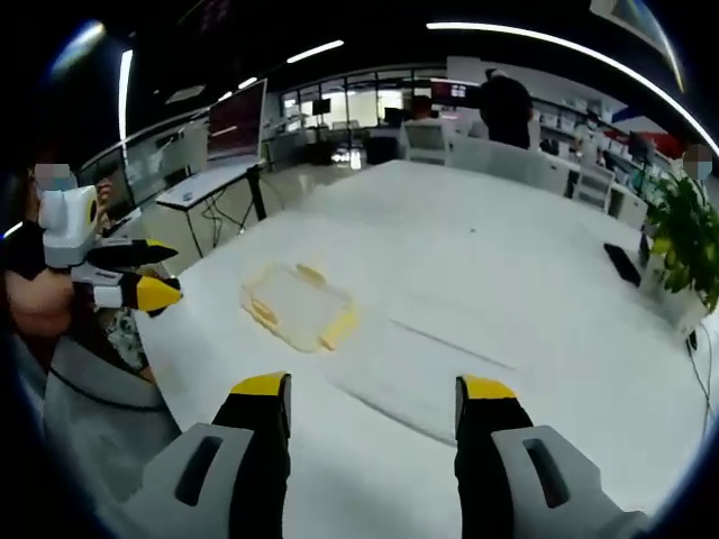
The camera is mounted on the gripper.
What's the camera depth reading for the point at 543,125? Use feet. 10.1 feet.
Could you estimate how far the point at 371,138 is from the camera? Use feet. 13.4 feet.
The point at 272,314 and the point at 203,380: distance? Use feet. 0.4 feet.
